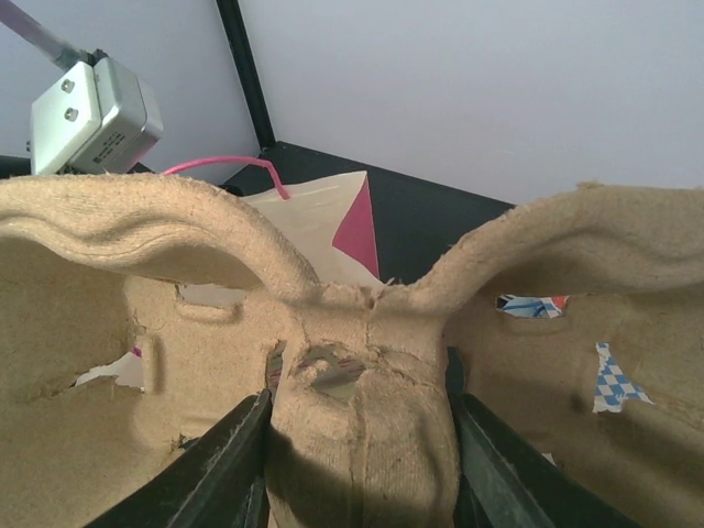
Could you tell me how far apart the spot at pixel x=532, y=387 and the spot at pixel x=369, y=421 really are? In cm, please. About 6.6 centimetres apart.
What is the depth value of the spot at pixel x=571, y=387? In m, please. 0.119 metres from the camera.
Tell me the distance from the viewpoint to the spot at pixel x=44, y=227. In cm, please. Its depth is about 8.8 centimetres.
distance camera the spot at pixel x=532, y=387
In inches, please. It's about 4.7 inches away.
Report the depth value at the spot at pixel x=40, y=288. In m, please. Maybe 0.111 metres.
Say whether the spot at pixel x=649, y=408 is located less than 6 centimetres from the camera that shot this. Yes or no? no
